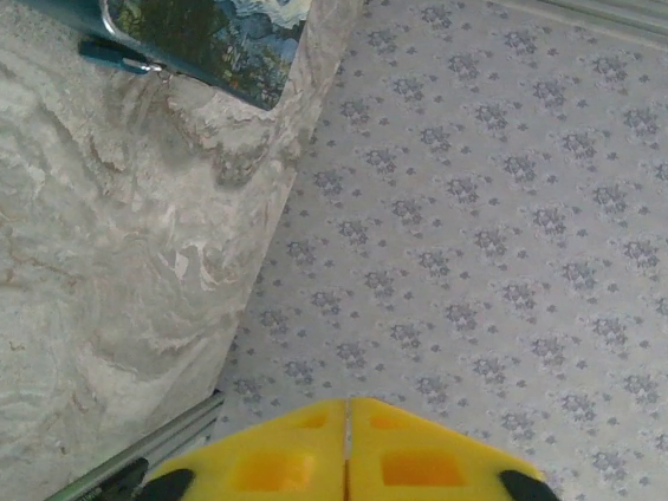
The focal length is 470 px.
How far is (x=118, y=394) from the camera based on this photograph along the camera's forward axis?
16.34 inches

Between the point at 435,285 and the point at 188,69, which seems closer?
the point at 188,69

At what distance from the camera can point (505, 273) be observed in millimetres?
671

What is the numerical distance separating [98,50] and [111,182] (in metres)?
0.090

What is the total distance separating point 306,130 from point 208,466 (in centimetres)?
59.1

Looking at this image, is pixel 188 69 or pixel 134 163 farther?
pixel 134 163

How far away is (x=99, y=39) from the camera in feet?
0.773

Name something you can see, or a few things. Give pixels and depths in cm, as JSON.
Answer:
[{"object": "teal-blue padlock", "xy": [114, 53], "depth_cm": 23.7}]

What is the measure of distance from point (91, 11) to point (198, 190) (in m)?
0.260

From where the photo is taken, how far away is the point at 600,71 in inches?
25.67

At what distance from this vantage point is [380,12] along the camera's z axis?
70.9 centimetres

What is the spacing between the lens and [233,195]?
48.6cm

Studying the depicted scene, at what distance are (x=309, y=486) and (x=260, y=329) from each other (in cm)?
68.1

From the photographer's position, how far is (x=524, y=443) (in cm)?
66.3

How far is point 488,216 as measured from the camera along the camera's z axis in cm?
67.7

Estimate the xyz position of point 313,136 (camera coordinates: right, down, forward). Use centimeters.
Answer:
(-3.1, -17.8, 72.3)

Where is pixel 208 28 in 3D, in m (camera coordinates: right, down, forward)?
(-0.058, -0.103, 0.214)

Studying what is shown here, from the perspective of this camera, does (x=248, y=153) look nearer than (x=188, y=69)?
No
